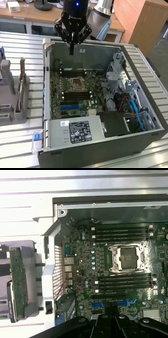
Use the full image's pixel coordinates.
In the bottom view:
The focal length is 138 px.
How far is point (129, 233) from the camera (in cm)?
36.3
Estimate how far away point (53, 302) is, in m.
0.210
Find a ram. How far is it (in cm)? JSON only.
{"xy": [18, 274], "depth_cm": 31.4}
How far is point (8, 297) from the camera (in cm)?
29.3
